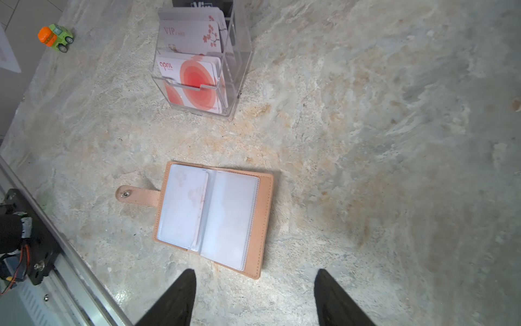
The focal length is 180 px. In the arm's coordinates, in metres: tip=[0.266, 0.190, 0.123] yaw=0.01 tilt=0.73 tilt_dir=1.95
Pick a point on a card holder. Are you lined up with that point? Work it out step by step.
Card holder: at (214, 217)
Where the gripper would land, going straight down: (285, 244)
Error right in the image: about -0.082 m
Error up in the image: about 0.026 m
Image right, in the arm's axes = (cos(yaw), sin(yaw)) = (cos(0.01), sin(0.01)) = (1.000, 0.010)
Image up, in the arm's axes = (-sin(yaw), cos(yaw)) = (-0.010, 1.000)
Move = error right * image right + error up * image up = -0.082 * (1.000, 0.010) + 0.026 * (-0.010, 1.000) = (-0.082, 0.025) m
Target = tip + move = (0.266, 0.190) + (-0.082, 0.025) = (0.184, 0.215) m
Length of the move = sqrt((-0.082)^2 + 0.025^2) = 0.086 m
Lined up (within 0.02 m)? 0.086 >= 0.02, so no
